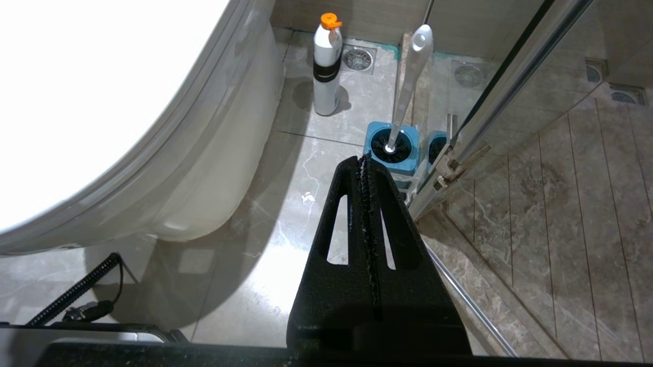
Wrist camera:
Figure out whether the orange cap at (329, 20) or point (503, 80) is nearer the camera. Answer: Point (503, 80).
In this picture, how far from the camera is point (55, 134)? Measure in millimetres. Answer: 312 millimetres.
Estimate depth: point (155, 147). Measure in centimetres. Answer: 34.4 centimetres.
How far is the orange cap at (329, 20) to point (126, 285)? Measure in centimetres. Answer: 67.6 centimetres.
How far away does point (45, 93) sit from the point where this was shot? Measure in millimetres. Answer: 328 millimetres.
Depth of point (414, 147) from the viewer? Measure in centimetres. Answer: 61.9 centimetres.
